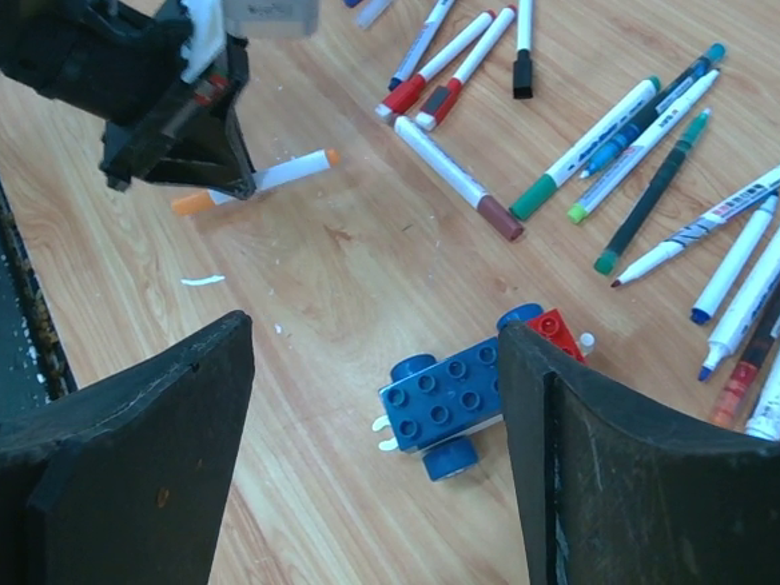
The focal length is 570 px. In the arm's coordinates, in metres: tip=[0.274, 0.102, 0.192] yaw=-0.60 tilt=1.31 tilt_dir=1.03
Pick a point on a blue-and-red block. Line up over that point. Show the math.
Blue-and-red block: pixel (438, 397)
Going straight down, the gripper lands at: (447, 414)
Gap right in the picture ~ -0.004 m
Gap up in the picture ~ 0.009 m
Picture right, in the arm's axes = (cos(yaw), sin(yaw)) = (cos(-0.60), sin(-0.60)) = (0.825, -0.565)
Picture up, in the arm's axes = (-sin(yaw), cos(yaw)) = (0.565, 0.825)
Move = gap right * picture right + gap up * picture up = -0.004 * (0.825, -0.565) + 0.009 * (0.565, 0.825) = (0.002, 0.010) m
Goal = tip + move = (0.274, 0.102) + (0.002, 0.010) = (0.276, 0.112) m
Distance to move = sqrt(0.002**2 + 0.010**2) = 0.010 m
Already lined up (within 0.02 m)? 0.010 < 0.02, so yes
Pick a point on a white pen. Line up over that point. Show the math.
White pen: pixel (715, 291)
Going straight down, the gripper lands at: (447, 414)
Gap right in the picture ~ 0.137 m
Gap up in the picture ~ 0.062 m
Picture right, in the arm's axes = (cos(yaw), sin(yaw)) = (cos(-0.60), sin(-0.60)) = (0.825, -0.565)
Picture up, in the arm's axes = (-sin(yaw), cos(yaw)) = (0.565, 0.825)
Move = gap right * picture right + gap up * picture up = 0.137 * (0.825, -0.565) + 0.062 * (0.565, 0.825) = (0.148, -0.026) m
Goal = tip + move = (0.274, 0.102) + (0.148, -0.026) = (0.422, 0.076) m
Distance to move = sqrt(0.148**2 + (-0.026)**2) = 0.150 m
Already lined up (within 0.02 m)? 0.150 >= 0.02, so no
